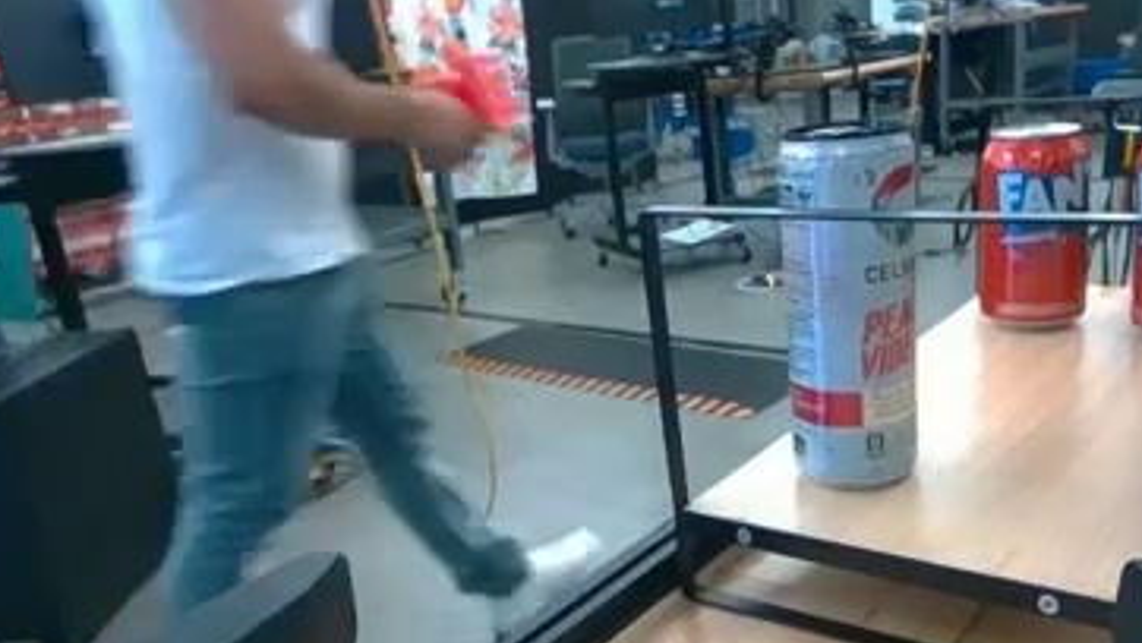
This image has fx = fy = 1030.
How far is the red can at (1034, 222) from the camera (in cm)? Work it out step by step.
Physical size ≈ 12.0 cm
Opposite edges: (1034, 127), (1034, 326)
Apparent size = 326 - 127 = 199 px
Depth = focal length × physical size / apparent size = 1030 × 12.0 / 199 = 62.1 cm
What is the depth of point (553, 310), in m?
4.23
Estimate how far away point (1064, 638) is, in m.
0.41
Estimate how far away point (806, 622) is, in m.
0.44
